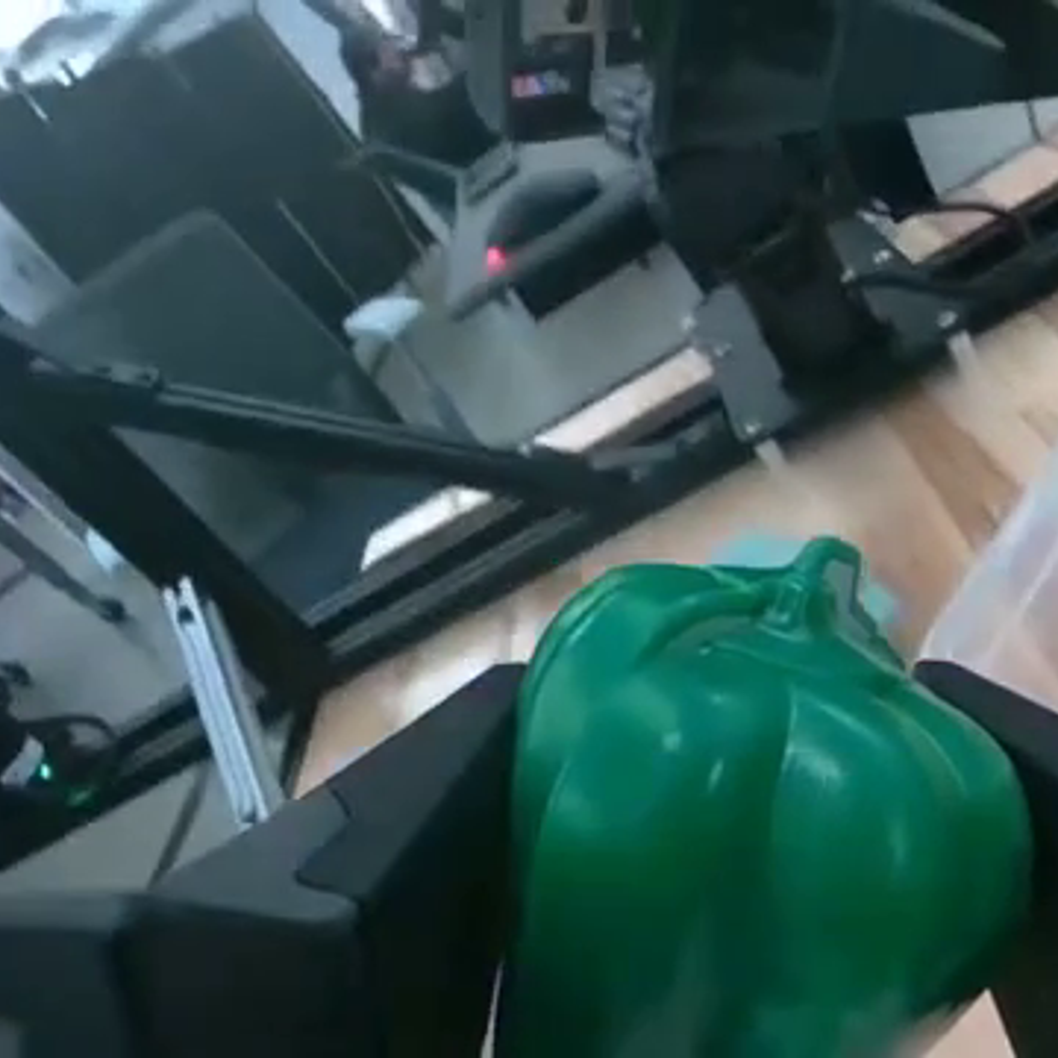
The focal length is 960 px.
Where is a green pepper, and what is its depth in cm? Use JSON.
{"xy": [762, 771], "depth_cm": 6.9}
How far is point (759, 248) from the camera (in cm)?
46.0
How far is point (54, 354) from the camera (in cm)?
46.5
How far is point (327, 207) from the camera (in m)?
4.14
